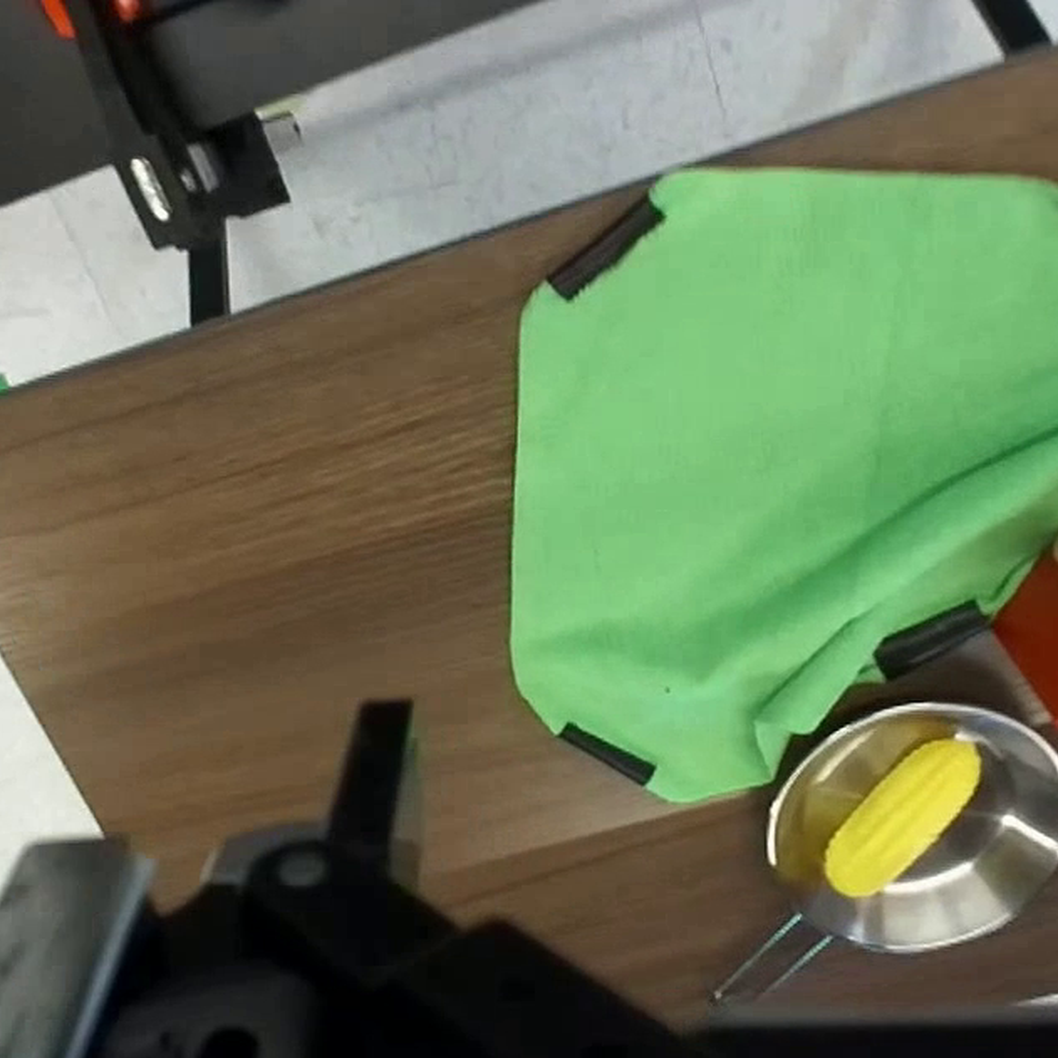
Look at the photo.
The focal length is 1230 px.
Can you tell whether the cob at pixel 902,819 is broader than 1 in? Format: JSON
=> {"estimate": true}
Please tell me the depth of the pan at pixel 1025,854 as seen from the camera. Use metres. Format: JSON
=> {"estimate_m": 0.586}
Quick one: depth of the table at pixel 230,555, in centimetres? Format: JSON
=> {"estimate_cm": 52.8}
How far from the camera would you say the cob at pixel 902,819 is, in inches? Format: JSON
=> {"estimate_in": 22.1}
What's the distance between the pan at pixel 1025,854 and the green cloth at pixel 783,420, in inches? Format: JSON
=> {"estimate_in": 9.7}
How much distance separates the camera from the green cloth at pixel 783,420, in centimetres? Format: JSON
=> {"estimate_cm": 50.7}
